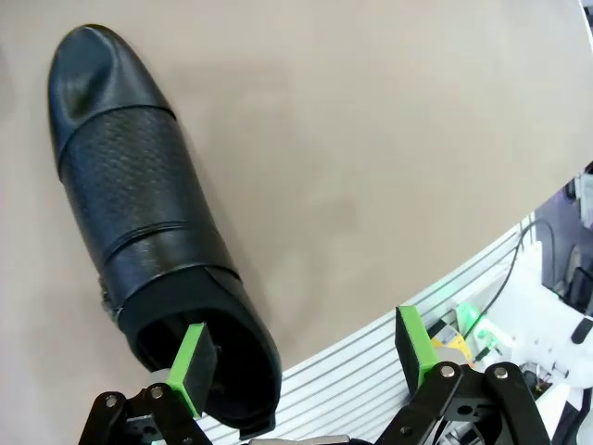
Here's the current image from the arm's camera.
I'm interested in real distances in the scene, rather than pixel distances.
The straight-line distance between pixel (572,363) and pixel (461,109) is 41 centimetres.
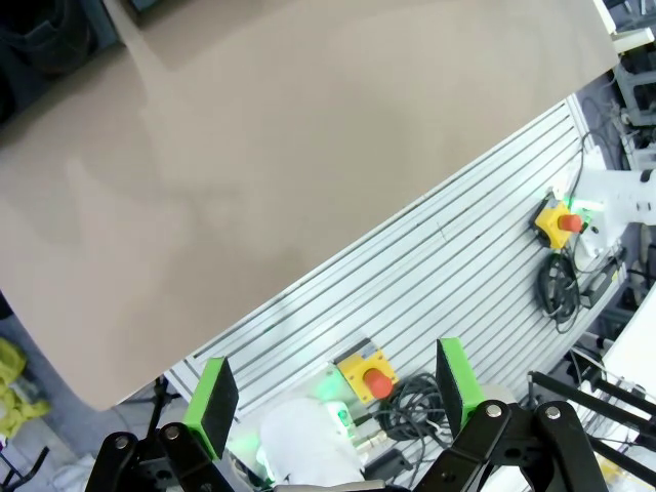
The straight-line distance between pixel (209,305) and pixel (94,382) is 19 centimetres.
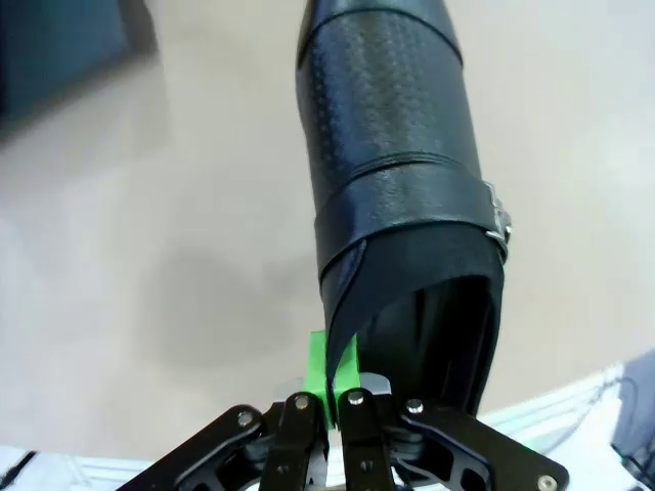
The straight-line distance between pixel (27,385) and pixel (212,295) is 29 centimetres.
